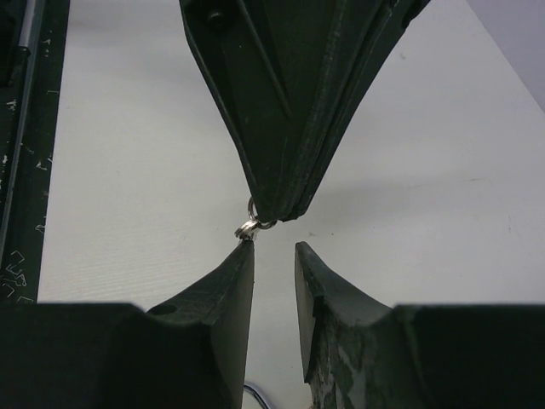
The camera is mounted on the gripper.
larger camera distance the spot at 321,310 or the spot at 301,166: the spot at 301,166
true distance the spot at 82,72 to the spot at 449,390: 50.9 cm
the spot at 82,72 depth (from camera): 42.1 cm
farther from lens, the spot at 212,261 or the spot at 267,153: the spot at 212,261
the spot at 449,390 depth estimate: 2.9 cm
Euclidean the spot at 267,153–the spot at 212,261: 24.2 cm
